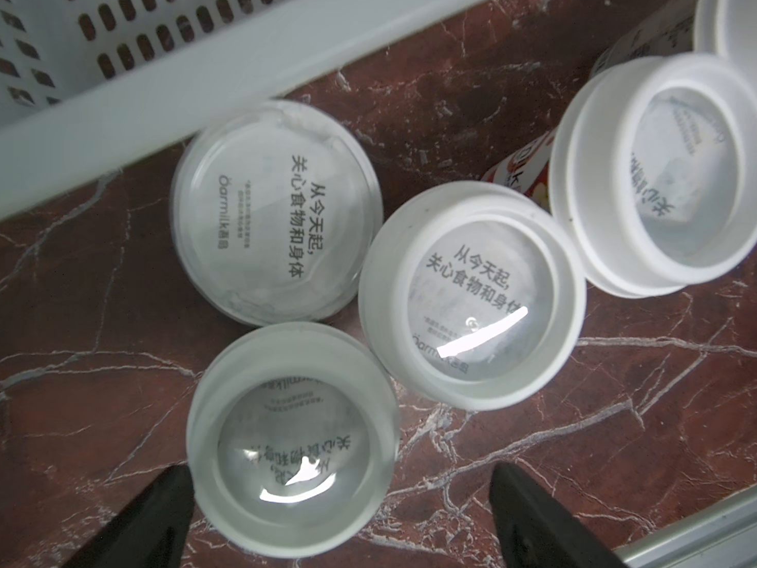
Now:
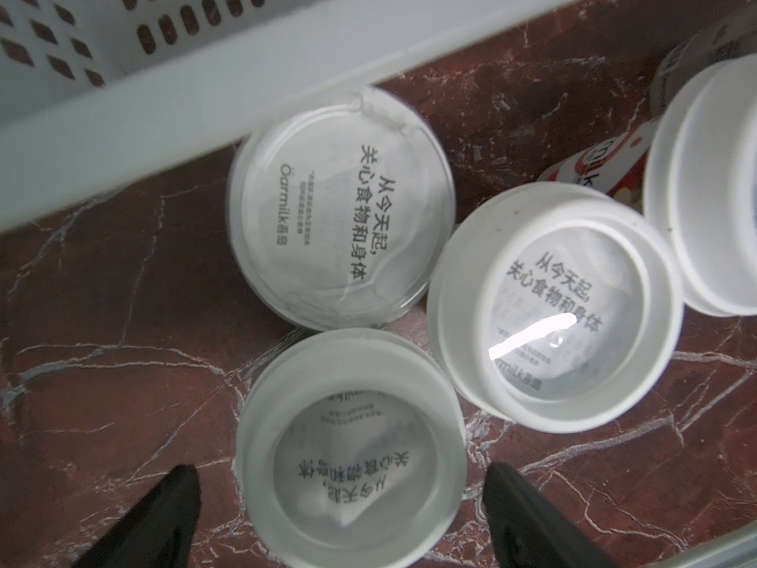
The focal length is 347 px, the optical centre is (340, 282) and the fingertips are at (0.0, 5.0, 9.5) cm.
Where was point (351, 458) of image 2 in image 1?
[294, 443]
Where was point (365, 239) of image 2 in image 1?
[302, 240]
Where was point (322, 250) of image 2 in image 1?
[261, 252]
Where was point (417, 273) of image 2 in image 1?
[348, 270]
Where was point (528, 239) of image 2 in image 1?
[436, 233]
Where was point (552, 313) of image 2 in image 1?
[474, 301]
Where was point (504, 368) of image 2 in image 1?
[429, 352]
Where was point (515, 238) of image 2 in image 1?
[423, 233]
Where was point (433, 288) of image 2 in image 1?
[361, 282]
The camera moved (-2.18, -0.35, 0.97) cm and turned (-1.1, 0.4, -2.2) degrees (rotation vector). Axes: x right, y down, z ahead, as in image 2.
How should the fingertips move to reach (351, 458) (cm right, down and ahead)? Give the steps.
In image 1: (294, 443)
Lens distortion: small
With the camera's turn undone = (294, 443) rotated by (1.1, -0.4, 2.2) degrees = (286, 433)
Disparity in x = 286 − 351 = -65 px
Pixels from centre = 286 − 340 = -54 px
Depth = (focal length × move right − pixels from centre × move ahead) ÷ disparity = (347 × (-2.18) − (-54) × 0.97) ÷ (-65) = (-756.46 − (-52.38)) ÷ (-65) = -704.08 ÷ (-65) = 10.8 cm
Right of the camera ≈ 0.3 cm
Down from the camera ≈ 5.2 cm
From the fingertips = (right, down, depth) − fingertips = (0.3, 5.2, 10.8) − (0.0, 5.0, 9.5) = (0.3, 0.2, 1.3) cm
Between the fingers? maybe
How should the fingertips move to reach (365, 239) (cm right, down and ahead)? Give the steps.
In image 1: (302, 240)
Lens distortion: small
With the camera's turn undone = (302, 240) rotated by (1.1, -0.4, 2.2) degrees = (301, 232)
Disparity in x = 301 − 365 = -64 px
Pixels from centre = 301 − 340 = -39 px
Depth = (focal length × move right − pixels from centre × move ahead) ÷ disparity = (347 × (-2.18) − (-39) × 0.97) ÷ (-64) = (-756.46 − (-37.83)) ÷ (-64) = -718.63 ÷ (-64) = 11.2 cm
Right of the camera = (x − centre x) × depth ÷ focal length = (365 − 340) × 11.2 ÷ 347 = 0.8 cm
Down from the camera = (y − centre y) × depth ÷ focal length = (239 − 282) × 11.2 ÷ 347 = -1.4 cm
From the fingertips = (right, down, depth) − fingertips = (0.8, -1.4, 11.2) − (0.0, 5.0, 9.5) = (0.8, -6.4, 1.7) cm
Between the fingers? no
